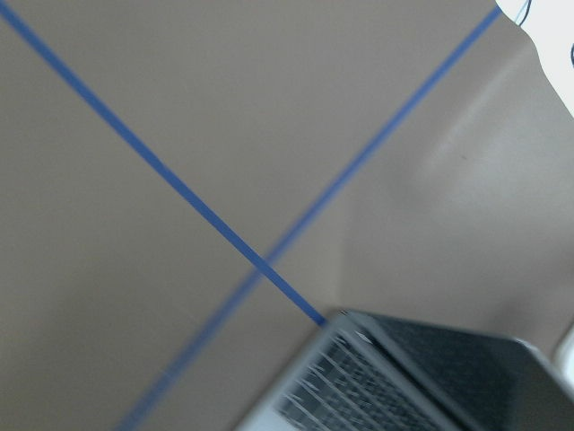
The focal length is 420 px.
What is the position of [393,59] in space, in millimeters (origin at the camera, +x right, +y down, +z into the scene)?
(103, -153, 405)

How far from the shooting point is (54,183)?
1.176 ft

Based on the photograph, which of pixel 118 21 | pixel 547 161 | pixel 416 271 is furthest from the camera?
pixel 547 161

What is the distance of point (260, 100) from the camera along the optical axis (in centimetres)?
39.1

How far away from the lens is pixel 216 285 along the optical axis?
38.0 cm

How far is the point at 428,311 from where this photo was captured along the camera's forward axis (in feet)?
1.419

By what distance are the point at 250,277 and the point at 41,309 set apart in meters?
0.182

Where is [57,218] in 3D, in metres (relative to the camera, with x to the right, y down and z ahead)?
(-0.200, 0.001, 0.362)

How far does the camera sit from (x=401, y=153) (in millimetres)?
412

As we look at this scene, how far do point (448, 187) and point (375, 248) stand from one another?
0.332ft

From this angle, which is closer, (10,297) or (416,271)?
(10,297)

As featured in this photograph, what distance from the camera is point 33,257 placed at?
1.181ft

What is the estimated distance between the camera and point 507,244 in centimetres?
45.3

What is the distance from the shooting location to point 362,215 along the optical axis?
0.406 m

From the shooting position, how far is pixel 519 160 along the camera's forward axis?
1.459 feet

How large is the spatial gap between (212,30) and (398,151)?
208 mm

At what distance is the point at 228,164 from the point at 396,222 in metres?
0.175

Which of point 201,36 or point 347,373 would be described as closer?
point 201,36

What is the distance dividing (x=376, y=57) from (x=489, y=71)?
126 millimetres

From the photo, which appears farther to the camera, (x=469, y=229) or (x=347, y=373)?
(x=469, y=229)

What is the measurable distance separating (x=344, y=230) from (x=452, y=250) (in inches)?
4.87

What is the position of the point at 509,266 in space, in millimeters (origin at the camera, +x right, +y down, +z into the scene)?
(245, 54, 457)

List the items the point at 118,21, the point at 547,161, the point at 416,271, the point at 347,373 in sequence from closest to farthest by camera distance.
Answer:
the point at 118,21
the point at 347,373
the point at 416,271
the point at 547,161
